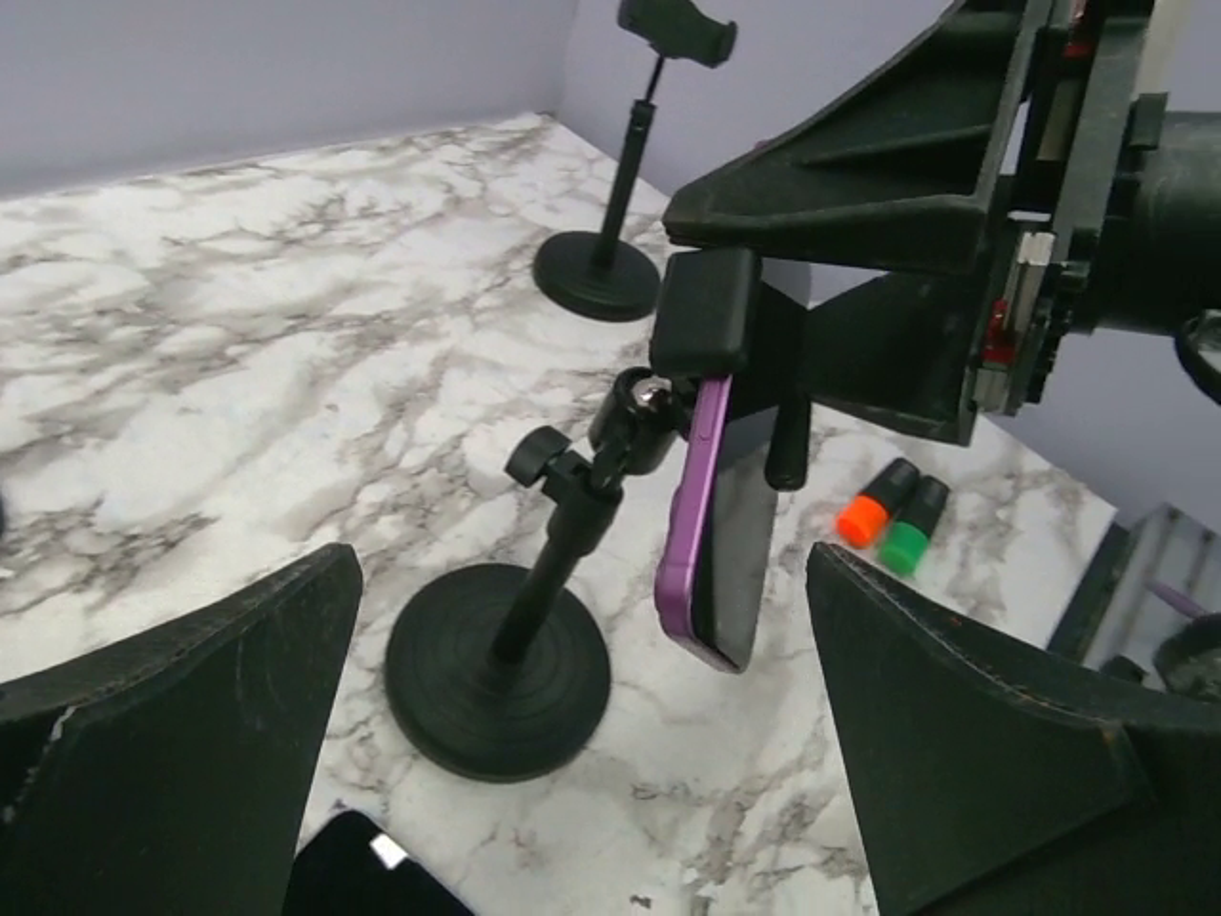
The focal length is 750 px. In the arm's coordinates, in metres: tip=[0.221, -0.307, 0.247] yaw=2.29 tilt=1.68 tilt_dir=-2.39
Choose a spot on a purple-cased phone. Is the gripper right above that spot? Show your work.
Purple-cased phone: at (693, 497)
Going straight down, the gripper lands at: (446, 910)
Offset right in the picture ≈ 0.025 m
Offset up in the picture ≈ 0.024 m
Picture right, in the arm's axes = (cos(yaw), sin(yaw)) = (cos(2.29), sin(2.29)) = (-0.659, 0.752)
Picture up, in the arm's axes = (-sin(yaw), cos(yaw)) = (-0.752, -0.659)
Move = offset right × picture right + offset up × picture up = 0.025 × (-0.659, 0.752) + 0.024 × (-0.752, -0.659) = (-0.035, 0.003) m
Goal = tip + move = (0.221, -0.307) + (-0.035, 0.003) = (0.186, -0.304) m
Distance to move = √((-0.035)² + 0.003²) = 0.035 m
Lined up (within 0.02 m)? 0.035 ≥ 0.02, so no
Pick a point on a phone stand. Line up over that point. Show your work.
Phone stand: at (498, 663)
Going straight down, the gripper lands at: (446, 910)
Offset right in the picture ≈ 0.007 m
Offset up in the picture ≈ 0.105 m
Picture right, in the arm's axes = (cos(yaw), sin(yaw)) = (cos(2.29), sin(2.29)) = (-0.659, 0.752)
Picture up, in the arm's axes = (-sin(yaw), cos(yaw)) = (-0.752, -0.659)
Move = offset right × picture right + offset up × picture up = 0.007 × (-0.659, 0.752) + 0.105 × (-0.752, -0.659) = (-0.084, -0.064) m
Goal = tip + move = (0.221, -0.307) + (-0.084, -0.064) = (0.137, -0.371) m
Distance to move = √((-0.084)² + (-0.064)²) = 0.106 m
Lined up already (within 0.02 m)? 0.106 ≥ 0.02, so no
